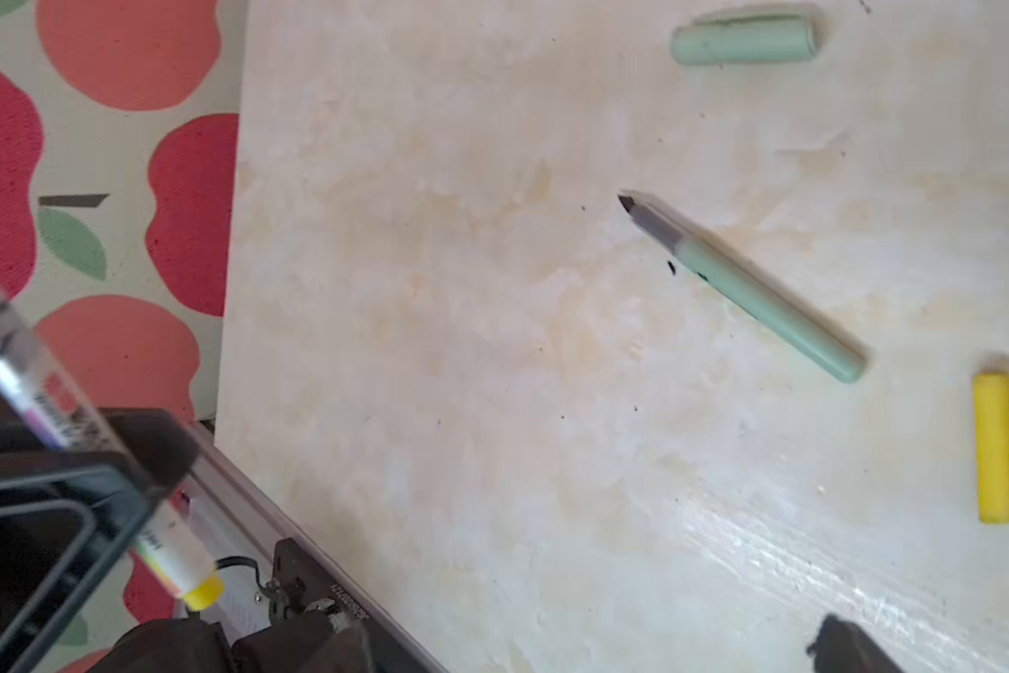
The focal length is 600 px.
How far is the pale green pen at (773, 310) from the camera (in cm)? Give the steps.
Real size: about 12.1 cm
Opposite edges: (618, 197), (860, 374)
Size in the image = sqrt((860 - 618)^2 + (374 - 197)^2) = 300 px
Distance from the camera = focal length * real size / size in the image = 600 * 12.1 / 300 = 24.2 cm
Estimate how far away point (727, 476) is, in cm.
24.6
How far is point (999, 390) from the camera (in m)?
0.182
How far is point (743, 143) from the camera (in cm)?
24.1
